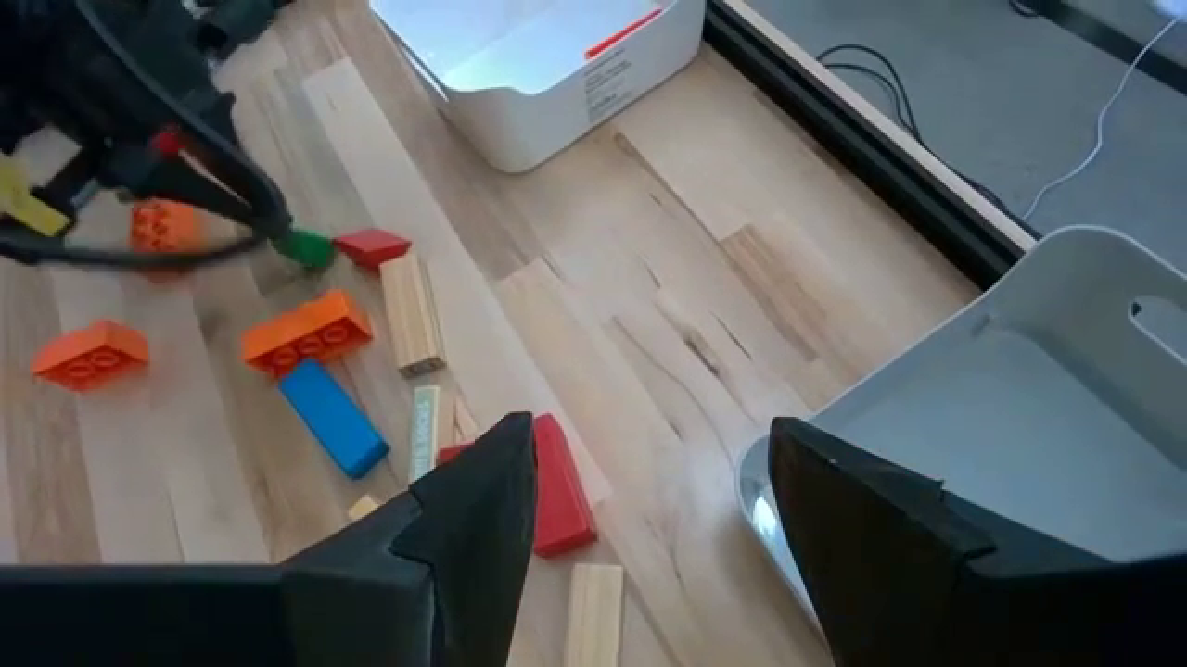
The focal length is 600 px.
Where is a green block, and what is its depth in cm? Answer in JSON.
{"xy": [303, 247], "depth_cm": 38.6}
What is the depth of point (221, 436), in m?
0.358
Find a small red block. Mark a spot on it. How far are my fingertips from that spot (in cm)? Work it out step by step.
Where the fingertips would meet: at (660, 440), depth: about 10.9 cm
Small red block: at (373, 247), depth: about 38.4 cm
Ahead = object depth - fingertip depth = 38.4 - 10.9 = 27.5 cm
Right of the fingertips: about -15.7 cm
Down from the fingertips: about -7.6 cm
Total distance = sqrt(ahead^2 + right^2 + down^2) = sqrt(27.5^2 + (-15.7)^2 + (-7.6)^2) = 32.6 cm
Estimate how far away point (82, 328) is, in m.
0.409
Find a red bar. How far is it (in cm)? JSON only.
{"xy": [616, 37], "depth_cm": 37.5}
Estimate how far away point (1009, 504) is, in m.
0.280
